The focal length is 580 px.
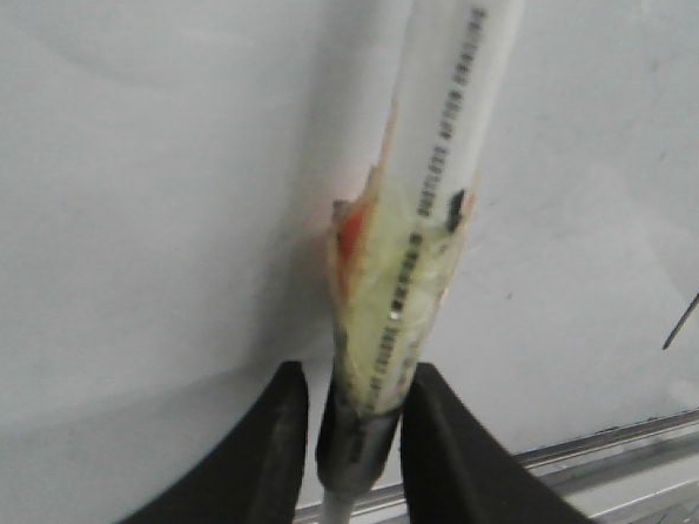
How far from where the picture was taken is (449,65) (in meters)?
0.07

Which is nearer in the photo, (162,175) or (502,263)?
(162,175)

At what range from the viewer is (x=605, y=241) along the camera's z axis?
0.500 ft

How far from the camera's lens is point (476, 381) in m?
0.17

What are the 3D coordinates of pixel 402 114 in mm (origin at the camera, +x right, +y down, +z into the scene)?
(7, -20, 77)

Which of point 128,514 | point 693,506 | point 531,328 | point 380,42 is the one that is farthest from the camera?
point 693,506

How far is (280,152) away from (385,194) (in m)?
0.03

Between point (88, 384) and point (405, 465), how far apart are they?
0.06 m

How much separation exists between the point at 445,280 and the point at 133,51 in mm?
57

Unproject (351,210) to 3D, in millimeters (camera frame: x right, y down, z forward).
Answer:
(0, -8, 88)

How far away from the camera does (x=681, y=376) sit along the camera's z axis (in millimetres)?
225

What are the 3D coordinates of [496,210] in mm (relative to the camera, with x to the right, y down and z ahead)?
(33, -11, 128)

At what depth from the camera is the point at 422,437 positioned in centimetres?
9.4

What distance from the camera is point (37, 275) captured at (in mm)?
95

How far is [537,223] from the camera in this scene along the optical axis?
5.38 inches

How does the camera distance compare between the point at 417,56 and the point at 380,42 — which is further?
the point at 380,42

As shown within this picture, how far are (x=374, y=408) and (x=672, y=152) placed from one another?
100 millimetres

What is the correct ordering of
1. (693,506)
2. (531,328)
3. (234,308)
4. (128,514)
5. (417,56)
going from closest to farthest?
(417,56), (234,308), (128,514), (531,328), (693,506)

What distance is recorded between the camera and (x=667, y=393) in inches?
9.01

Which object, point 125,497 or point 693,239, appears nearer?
point 125,497

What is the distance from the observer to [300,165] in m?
0.10

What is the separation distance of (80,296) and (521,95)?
0.291ft

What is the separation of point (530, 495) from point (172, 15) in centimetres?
7.8
